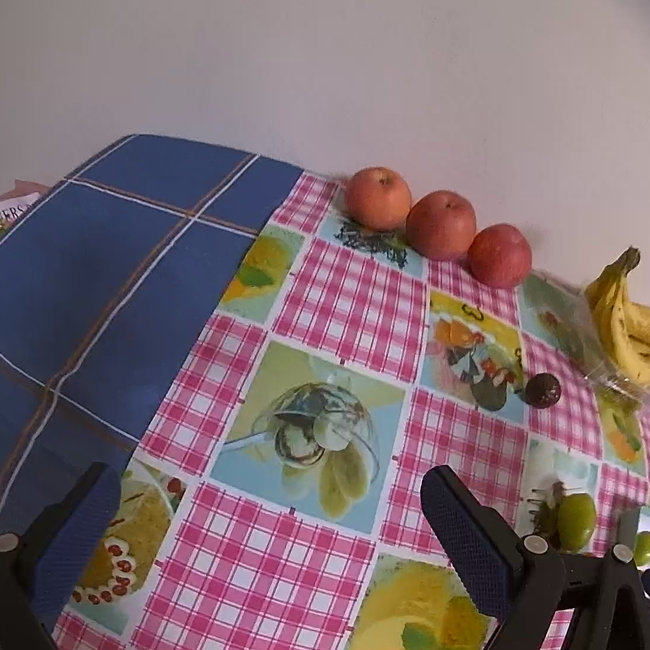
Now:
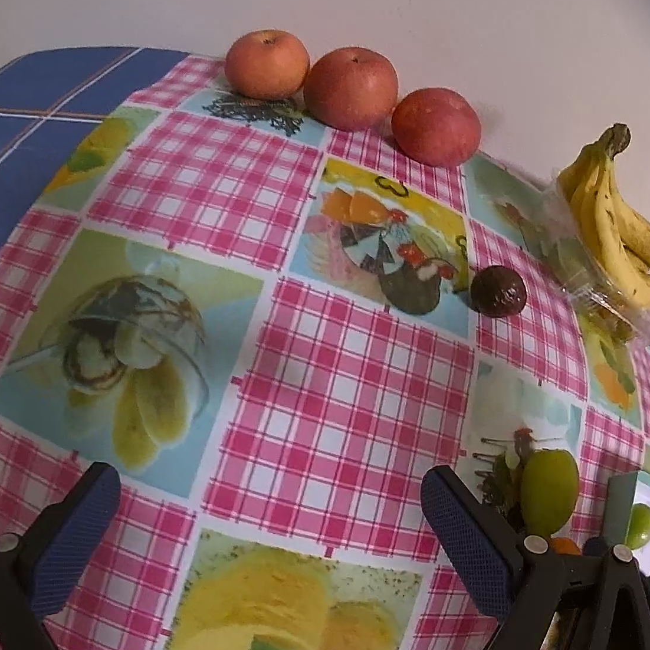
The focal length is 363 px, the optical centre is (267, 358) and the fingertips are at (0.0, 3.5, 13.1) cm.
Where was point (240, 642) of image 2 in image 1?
[396, 629]
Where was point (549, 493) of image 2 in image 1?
[575, 524]
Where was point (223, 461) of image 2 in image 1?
[390, 509]
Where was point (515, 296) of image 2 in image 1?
[554, 395]
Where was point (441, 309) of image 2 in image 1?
[507, 405]
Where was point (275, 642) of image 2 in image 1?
[417, 627]
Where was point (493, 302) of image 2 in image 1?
[540, 400]
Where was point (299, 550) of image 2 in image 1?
[434, 562]
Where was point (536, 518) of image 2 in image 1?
[567, 541]
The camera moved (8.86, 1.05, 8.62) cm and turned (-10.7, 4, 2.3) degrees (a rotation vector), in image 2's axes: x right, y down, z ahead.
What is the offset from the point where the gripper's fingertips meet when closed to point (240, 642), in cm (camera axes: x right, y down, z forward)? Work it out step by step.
Same point in image 1: (396, 629)
Lens distortion: too large to triangulate
Estimated depth: about 12.4 cm
Right of the camera: about -1.2 cm
Down from the camera: about 12.6 cm
From the fingertips = (right, down, depth) - fingertips = (-1.2, 12.6, 12.4) - (0.0, 3.5, 13.1) = (-1.2, 9.1, -0.7) cm
Between the fingers? no
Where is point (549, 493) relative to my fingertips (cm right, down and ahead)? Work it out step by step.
Same point in image 1: (575, 524)
Lens distortion: too large to triangulate
Estimated depth: about 13.8 cm
Right of the camera: about 14.9 cm
Down from the camera: about 7.1 cm
From the fingertips = (right, down, depth) - fingertips = (14.9, 7.1, 13.8) - (0.0, 3.5, 13.1) = (14.9, 3.6, 0.7) cm
Between the fingers? no
